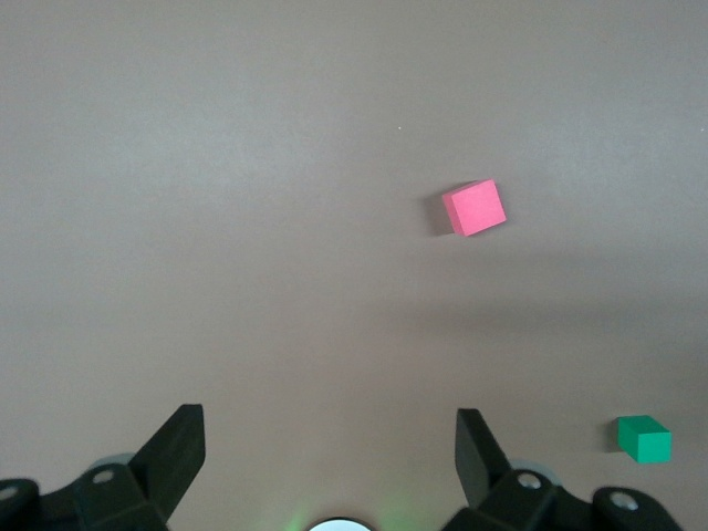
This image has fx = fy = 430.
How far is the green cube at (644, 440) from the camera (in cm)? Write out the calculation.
True size ≈ 7.0 cm
Edge pixels: (644, 416), (644, 462)
Size in pixels = 462 - 416 = 46 px
Depth = focal length × true size / size in pixels = 430 × 7.0 / 46 = 65.4 cm
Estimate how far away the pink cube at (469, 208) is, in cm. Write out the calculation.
True size ≈ 7.0 cm
Edge pixels: (449, 216), (499, 198)
Size in pixels = √((499 - 449)² + (216 - 198)²) = 53 px
Depth = focal length × true size / size in pixels = 430 × 7.0 / 53 = 56.8 cm
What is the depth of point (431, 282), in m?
0.647
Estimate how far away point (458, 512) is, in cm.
8.6
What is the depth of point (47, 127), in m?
0.603
